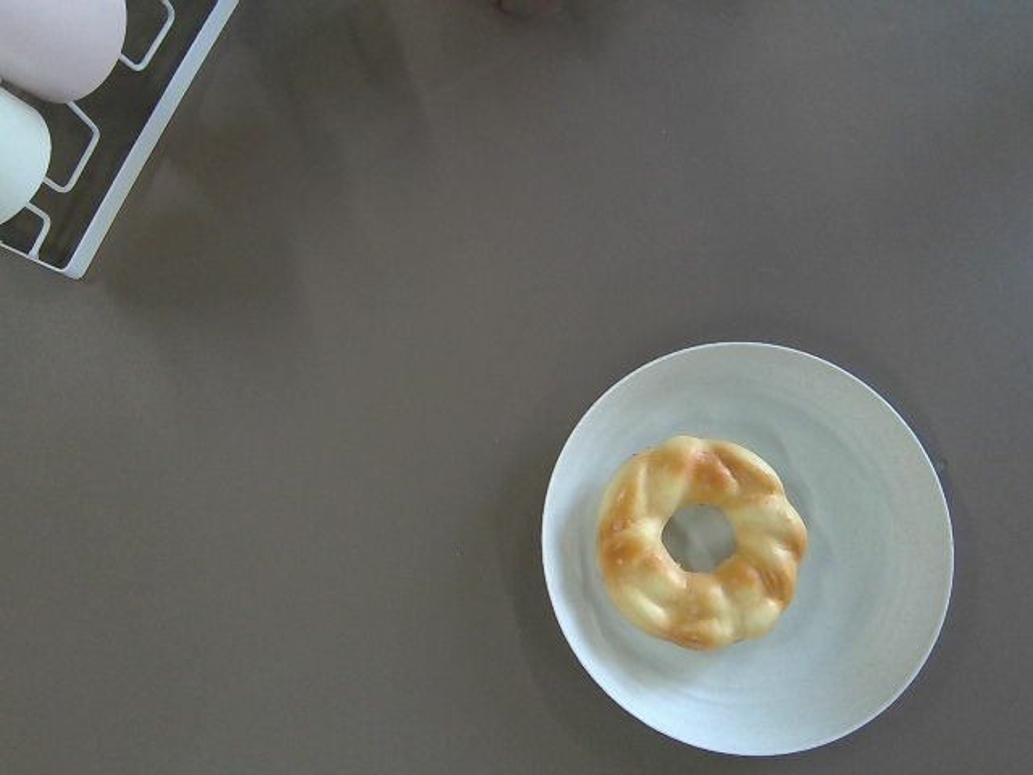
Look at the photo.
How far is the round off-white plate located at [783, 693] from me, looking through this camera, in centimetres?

about 36 centimetres

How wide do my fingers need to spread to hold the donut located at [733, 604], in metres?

about 0.10 metres

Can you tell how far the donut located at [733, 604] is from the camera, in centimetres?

about 36 centimetres

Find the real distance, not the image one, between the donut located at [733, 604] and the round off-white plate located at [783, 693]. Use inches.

about 2 inches

